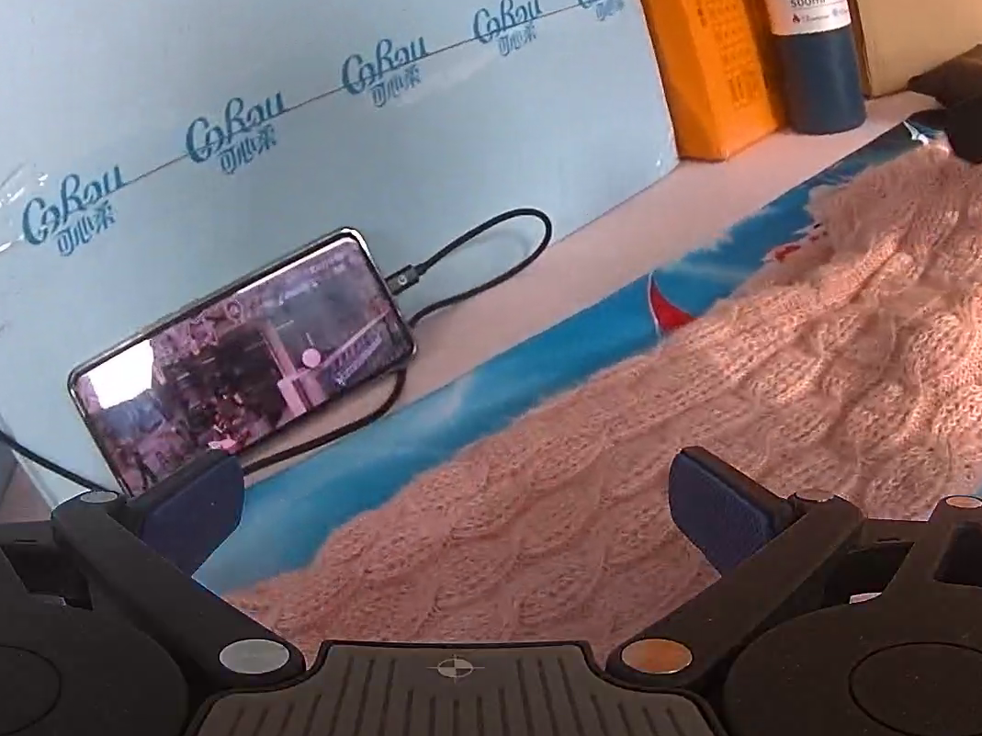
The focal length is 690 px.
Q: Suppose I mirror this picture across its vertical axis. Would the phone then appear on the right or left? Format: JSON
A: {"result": "right"}
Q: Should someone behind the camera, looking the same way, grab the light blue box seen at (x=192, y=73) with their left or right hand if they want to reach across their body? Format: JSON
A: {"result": "right"}
